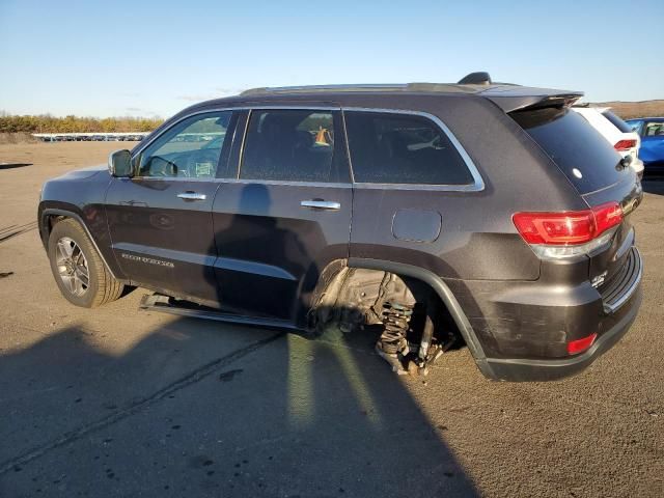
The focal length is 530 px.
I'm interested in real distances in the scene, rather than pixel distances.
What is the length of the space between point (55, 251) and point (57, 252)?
0.02 m

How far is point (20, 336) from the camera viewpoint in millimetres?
4273

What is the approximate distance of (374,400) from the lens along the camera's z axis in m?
3.22

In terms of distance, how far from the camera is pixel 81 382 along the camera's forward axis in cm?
350

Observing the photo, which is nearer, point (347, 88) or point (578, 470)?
point (578, 470)

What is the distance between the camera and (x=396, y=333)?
137 inches

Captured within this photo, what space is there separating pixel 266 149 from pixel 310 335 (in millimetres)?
1330

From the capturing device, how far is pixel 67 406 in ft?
10.6

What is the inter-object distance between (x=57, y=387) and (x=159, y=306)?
1.16m

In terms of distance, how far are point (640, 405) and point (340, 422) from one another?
1.77m

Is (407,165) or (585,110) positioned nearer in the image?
(407,165)

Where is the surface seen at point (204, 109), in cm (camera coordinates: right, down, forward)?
(-97, -107, 403)

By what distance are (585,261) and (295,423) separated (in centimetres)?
179

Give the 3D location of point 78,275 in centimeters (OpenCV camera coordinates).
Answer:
(-237, 25, 490)

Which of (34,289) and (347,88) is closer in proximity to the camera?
(347,88)

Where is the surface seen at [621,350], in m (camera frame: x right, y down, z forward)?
(2.10, 0.73, 3.80)

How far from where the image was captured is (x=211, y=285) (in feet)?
12.9

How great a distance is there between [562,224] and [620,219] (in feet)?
1.83

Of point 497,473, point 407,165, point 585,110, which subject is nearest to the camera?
point 497,473

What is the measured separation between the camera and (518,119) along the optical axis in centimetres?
286

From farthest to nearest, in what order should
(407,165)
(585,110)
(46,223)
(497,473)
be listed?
(585,110) > (46,223) > (407,165) > (497,473)

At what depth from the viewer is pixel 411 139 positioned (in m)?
3.10

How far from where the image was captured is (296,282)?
11.4ft
